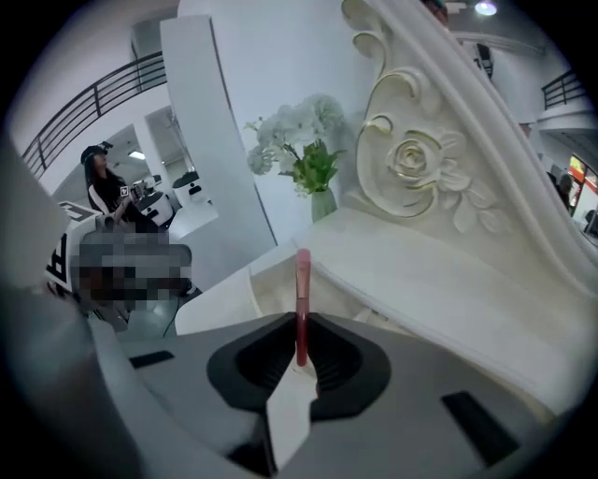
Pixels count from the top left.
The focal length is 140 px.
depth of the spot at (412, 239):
0.16 metres.
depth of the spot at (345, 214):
0.24 metres.
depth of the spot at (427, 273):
0.12 metres.
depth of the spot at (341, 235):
0.20 metres.
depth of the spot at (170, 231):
0.72 metres.
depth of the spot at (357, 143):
0.16 metres.
